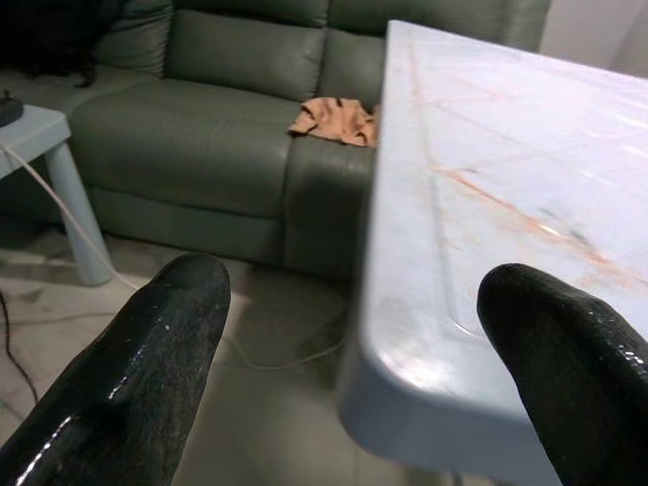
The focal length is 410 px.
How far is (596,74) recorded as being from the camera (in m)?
0.708

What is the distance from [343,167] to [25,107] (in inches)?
25.95

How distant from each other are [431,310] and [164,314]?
0.408 ft

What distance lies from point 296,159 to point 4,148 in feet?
1.747

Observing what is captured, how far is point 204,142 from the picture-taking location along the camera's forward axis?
896 millimetres

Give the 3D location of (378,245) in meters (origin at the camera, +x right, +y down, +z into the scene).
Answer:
(0.023, 0.001, 0.200)

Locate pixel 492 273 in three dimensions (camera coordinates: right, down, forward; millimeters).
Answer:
(39, 7, 100)

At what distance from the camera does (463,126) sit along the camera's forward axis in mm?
369

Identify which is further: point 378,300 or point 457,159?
point 457,159

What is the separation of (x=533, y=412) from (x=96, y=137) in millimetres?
1019

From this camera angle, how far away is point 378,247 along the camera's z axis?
0.199m

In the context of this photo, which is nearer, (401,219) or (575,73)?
(401,219)

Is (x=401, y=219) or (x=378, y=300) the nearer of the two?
(x=378, y=300)

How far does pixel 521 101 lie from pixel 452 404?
1.438 feet

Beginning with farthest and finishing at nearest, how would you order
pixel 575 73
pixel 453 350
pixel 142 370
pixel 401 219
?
1. pixel 575 73
2. pixel 401 219
3. pixel 453 350
4. pixel 142 370

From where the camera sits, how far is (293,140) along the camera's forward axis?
3.035ft

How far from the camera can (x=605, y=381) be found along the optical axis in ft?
0.208

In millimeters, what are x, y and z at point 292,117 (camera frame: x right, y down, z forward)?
(-96, -323, 1059)

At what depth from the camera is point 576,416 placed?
0.069 m

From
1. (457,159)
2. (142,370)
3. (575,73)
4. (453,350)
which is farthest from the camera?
(575,73)

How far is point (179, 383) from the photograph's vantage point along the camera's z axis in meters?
0.072

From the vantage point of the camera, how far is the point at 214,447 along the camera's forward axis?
802 millimetres

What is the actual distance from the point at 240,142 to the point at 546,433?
2.940 ft
